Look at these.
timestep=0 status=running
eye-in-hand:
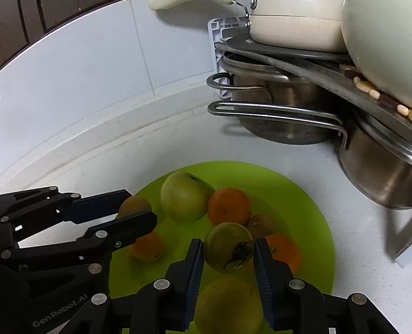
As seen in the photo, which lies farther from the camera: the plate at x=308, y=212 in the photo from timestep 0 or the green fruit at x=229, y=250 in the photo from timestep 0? The plate
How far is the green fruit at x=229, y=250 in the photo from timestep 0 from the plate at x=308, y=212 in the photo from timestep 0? 11.6 cm
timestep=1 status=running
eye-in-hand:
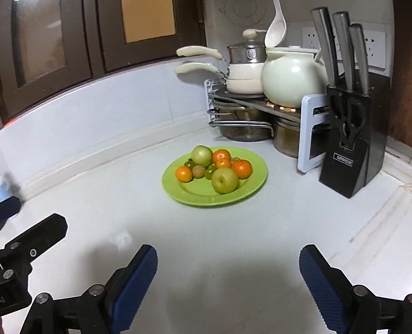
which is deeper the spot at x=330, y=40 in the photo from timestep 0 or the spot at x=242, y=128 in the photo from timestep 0 The spot at x=242, y=128 in the photo from timestep 0
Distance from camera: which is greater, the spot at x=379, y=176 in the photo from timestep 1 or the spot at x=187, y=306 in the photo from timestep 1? The spot at x=379, y=176 in the photo from timestep 1
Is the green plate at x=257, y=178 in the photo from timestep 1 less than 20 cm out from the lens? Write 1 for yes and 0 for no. 0
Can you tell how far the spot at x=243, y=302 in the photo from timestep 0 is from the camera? 11.0 cm
